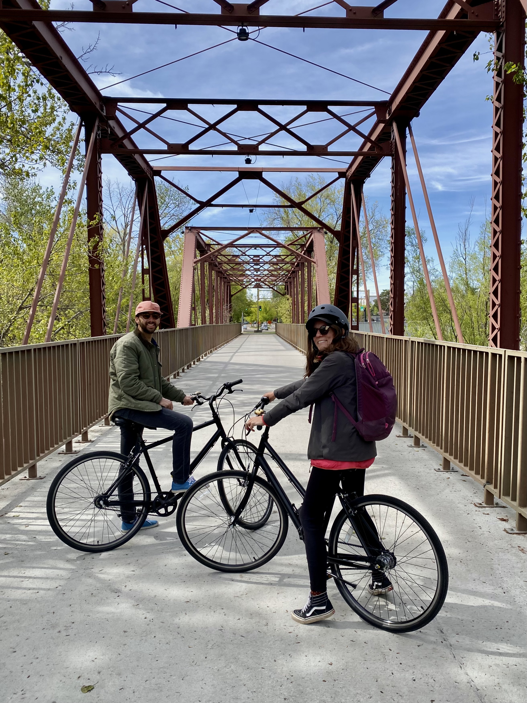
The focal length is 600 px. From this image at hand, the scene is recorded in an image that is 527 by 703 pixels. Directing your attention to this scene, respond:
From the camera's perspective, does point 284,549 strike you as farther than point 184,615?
Yes

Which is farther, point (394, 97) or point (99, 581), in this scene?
point (394, 97)

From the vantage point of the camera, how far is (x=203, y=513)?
362 cm

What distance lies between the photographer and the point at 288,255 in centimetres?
3781

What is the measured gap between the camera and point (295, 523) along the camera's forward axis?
3354 mm

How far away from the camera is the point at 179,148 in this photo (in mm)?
12547

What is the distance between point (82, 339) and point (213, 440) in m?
3.77

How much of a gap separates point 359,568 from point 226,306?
6464 cm

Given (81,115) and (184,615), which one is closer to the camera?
(184,615)

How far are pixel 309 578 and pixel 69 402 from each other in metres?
4.04

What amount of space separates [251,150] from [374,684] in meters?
11.9

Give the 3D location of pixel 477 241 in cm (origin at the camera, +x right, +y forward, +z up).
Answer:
(843, 2353, 432)

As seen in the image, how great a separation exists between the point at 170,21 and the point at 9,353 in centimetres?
479

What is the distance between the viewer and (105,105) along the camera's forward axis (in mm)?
11578

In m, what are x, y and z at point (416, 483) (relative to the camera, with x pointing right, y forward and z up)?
(1.43, 5.55, -1.23)

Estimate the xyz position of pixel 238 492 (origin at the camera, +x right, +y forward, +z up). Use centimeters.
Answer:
(-15, 359, -85)

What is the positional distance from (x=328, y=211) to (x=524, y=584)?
38.8 m

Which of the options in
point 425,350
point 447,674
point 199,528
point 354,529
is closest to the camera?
point 447,674

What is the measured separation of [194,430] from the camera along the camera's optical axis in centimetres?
421

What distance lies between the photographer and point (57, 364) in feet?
20.4

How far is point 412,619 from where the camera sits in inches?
114

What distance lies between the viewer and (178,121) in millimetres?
12484

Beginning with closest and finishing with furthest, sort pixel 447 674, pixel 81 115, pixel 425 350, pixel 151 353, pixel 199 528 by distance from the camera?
pixel 447 674
pixel 199 528
pixel 151 353
pixel 425 350
pixel 81 115
